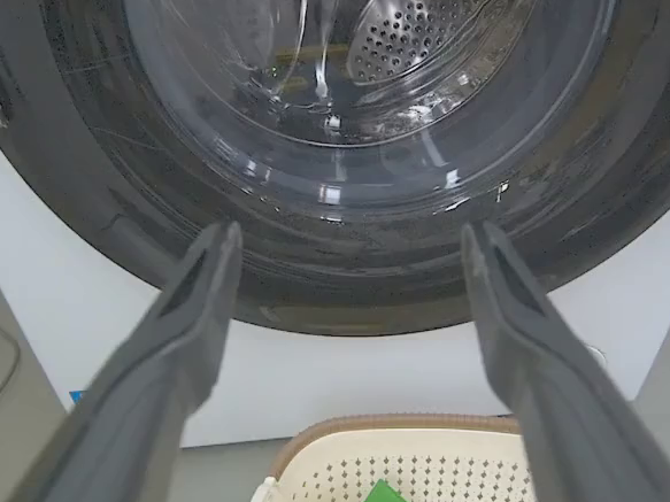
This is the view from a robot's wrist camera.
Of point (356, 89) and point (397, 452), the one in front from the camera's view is point (356, 89).
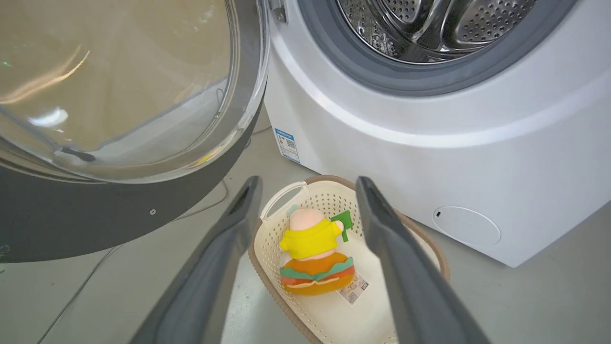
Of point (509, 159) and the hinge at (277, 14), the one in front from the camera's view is point (509, 159).
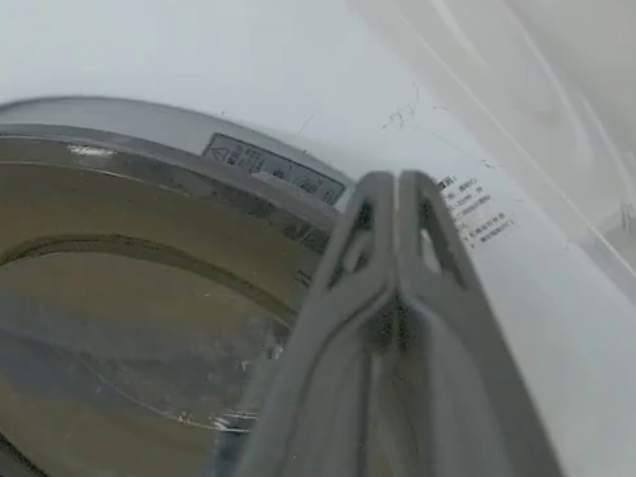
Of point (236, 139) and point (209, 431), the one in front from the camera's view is point (236, 139).
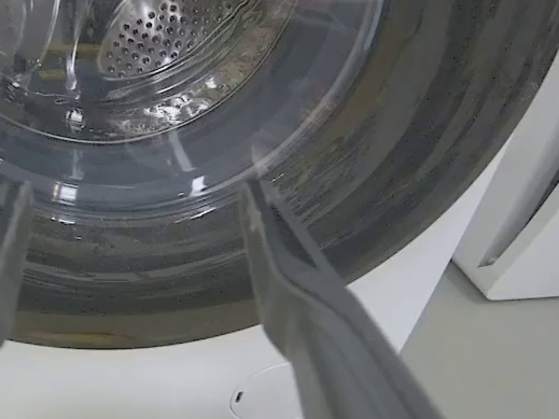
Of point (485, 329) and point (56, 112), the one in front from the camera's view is point (56, 112).
